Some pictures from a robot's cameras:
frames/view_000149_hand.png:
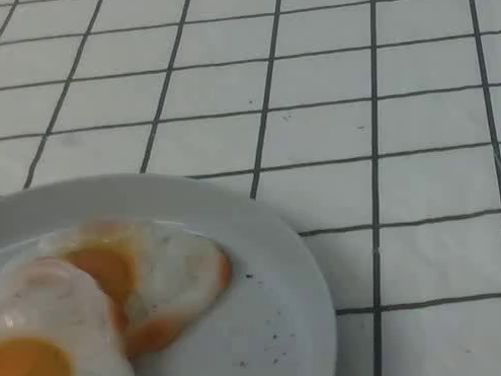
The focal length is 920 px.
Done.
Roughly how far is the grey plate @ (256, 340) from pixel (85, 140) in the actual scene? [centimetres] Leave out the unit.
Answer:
15.0
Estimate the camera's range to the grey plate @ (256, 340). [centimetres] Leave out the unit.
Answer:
30.6
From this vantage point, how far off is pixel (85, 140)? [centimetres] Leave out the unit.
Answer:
41.6
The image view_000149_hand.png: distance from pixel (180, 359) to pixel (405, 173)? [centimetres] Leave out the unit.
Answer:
11.2
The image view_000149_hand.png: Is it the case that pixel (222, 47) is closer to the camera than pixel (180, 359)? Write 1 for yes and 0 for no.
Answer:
0
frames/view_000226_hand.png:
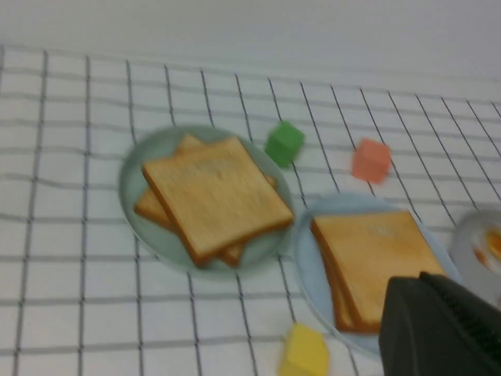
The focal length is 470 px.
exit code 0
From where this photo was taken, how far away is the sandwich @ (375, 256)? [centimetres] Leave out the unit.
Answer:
48.2
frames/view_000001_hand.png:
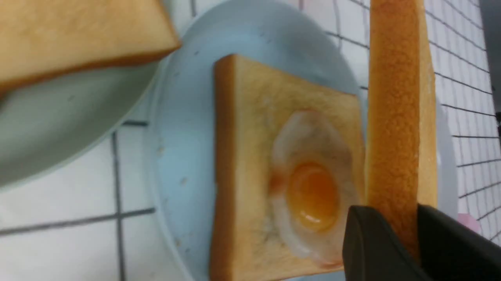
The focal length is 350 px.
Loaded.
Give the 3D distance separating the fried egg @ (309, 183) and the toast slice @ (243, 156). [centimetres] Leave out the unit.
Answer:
4.5
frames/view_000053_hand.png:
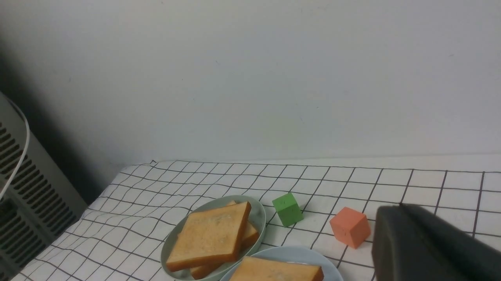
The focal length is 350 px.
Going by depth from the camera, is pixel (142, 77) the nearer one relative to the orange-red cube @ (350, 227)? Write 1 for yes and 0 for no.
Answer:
0
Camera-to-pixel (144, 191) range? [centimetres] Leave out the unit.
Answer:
85.3
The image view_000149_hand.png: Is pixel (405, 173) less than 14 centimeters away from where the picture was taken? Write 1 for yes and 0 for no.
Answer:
0
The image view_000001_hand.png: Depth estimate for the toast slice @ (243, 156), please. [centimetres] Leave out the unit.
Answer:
17.3
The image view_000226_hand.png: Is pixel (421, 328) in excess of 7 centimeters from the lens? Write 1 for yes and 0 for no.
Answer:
1
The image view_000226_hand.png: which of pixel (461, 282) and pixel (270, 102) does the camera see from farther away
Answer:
pixel (270, 102)
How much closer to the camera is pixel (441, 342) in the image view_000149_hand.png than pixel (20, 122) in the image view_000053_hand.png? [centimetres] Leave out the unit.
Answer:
71.7
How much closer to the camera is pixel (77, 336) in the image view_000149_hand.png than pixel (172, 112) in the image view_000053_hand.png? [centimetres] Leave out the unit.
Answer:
51.2
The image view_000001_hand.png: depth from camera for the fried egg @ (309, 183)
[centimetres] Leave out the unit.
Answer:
19.6
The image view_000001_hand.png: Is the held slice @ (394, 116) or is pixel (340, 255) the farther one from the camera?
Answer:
pixel (340, 255)
